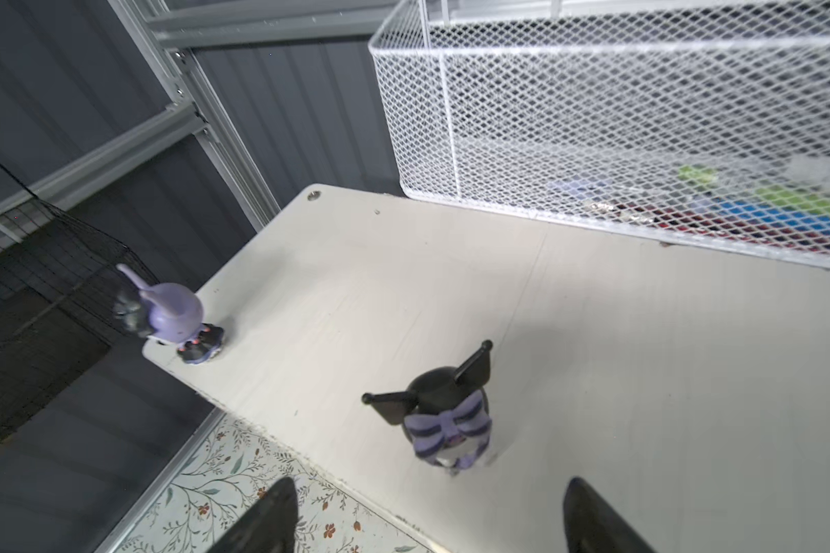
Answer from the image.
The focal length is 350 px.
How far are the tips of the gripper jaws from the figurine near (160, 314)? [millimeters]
180 mm
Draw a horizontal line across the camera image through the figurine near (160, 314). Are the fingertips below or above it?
below
